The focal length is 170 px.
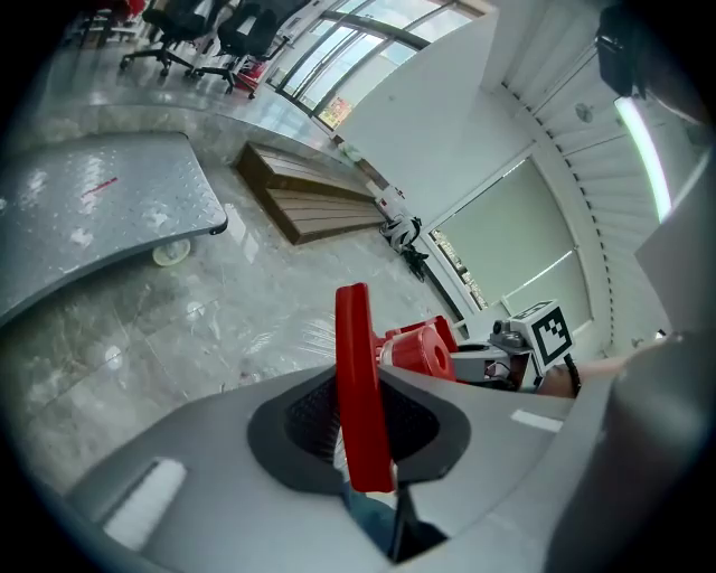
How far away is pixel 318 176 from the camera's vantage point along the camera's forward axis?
111.7 centimetres

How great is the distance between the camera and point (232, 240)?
1.975 feet

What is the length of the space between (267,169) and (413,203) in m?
2.23

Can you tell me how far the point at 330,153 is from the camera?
1463 millimetres

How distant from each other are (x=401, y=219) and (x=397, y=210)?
20.41 inches

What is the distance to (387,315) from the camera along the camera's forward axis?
1134 millimetres

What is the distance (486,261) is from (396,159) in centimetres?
216.0

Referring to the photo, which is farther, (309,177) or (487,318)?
(487,318)

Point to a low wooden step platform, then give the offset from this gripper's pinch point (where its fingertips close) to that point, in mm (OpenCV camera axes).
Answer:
[308, 200], offset (-320, -586, 902)

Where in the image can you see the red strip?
(361,391)

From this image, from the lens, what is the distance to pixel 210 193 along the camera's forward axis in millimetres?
417

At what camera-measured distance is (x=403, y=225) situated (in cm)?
194.3

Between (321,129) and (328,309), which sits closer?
(328,309)

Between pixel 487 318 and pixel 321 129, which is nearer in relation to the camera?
pixel 487 318

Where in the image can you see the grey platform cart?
(90, 213)

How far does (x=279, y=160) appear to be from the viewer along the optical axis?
833mm

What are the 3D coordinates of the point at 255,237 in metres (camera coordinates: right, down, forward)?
(-0.462, -0.209, 0.698)

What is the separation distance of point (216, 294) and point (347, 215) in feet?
3.74

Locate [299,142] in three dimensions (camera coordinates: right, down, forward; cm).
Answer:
(-42.1, -103.5, 100.2)

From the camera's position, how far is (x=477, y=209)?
2.15 meters
